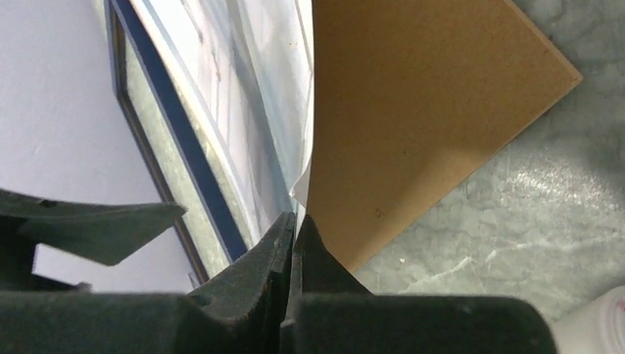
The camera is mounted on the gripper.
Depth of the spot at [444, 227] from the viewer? Depth: 17.8 centimeters.
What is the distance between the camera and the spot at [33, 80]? Maybe 73.8 centimeters.
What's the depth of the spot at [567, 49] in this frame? Approximately 11.0 centimeters.
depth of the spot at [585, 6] Roughly 10.3 centimeters.
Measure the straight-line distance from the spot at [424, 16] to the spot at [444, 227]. I get 8.6 centimeters.
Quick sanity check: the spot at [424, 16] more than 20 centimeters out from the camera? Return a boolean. False
